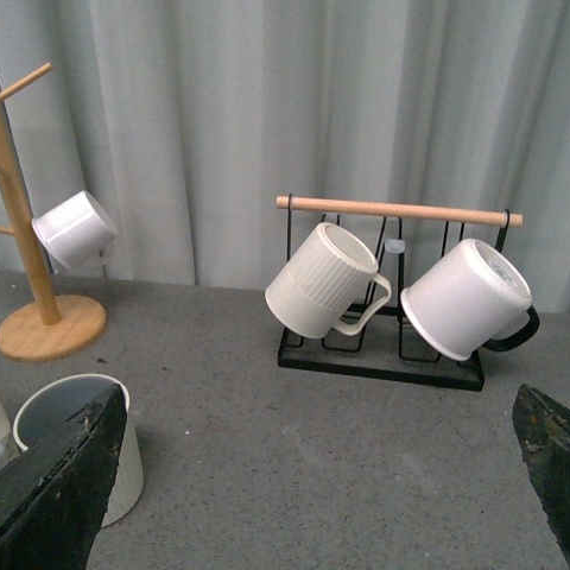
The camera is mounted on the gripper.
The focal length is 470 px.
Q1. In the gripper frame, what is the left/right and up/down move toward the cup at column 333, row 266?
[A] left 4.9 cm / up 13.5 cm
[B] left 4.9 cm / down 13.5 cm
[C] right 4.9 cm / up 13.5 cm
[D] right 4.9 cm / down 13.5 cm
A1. D

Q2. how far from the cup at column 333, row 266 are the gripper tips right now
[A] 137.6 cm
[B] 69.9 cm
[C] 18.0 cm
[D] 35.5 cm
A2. D

